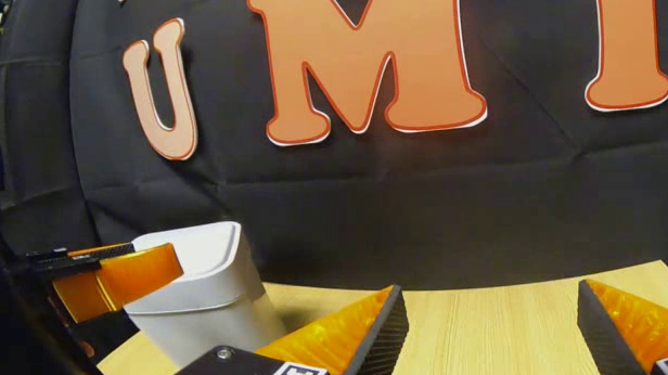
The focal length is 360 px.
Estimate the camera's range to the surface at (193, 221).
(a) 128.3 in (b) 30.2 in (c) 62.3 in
b

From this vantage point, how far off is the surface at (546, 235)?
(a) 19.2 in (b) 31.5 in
a

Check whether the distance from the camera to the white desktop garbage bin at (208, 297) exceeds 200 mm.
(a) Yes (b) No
a

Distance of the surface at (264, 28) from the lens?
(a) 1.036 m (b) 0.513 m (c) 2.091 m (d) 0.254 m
b

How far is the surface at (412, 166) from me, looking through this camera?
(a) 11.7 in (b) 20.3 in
b

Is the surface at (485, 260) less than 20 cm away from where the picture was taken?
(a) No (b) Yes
a

